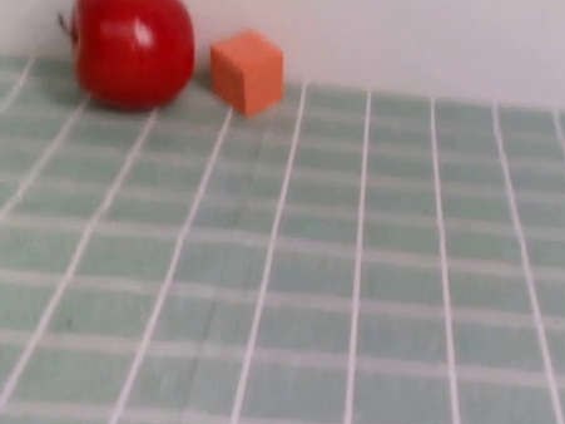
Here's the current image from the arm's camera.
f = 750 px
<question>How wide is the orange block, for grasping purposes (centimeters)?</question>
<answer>Just about 4.8 cm.</answer>
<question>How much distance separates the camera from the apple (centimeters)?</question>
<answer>Roughly 47.0 cm from the viewpoint.</answer>
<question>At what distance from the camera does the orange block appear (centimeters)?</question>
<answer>It's about 51.6 cm away.</answer>
